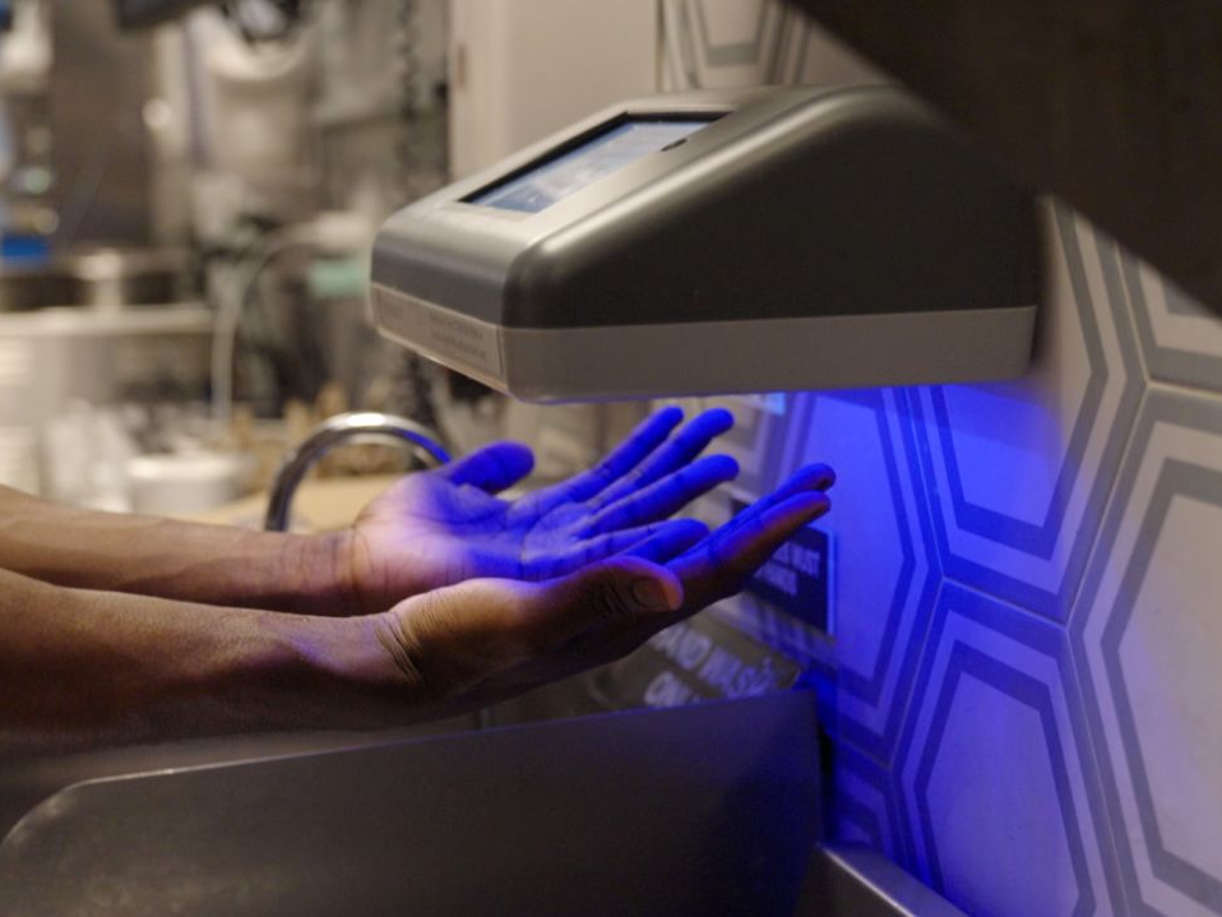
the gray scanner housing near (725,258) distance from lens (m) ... 0.957
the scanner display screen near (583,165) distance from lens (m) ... 1.063
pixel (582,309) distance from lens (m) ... 0.938
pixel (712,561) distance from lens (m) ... 0.982
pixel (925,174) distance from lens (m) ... 0.977
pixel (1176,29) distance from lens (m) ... 0.627
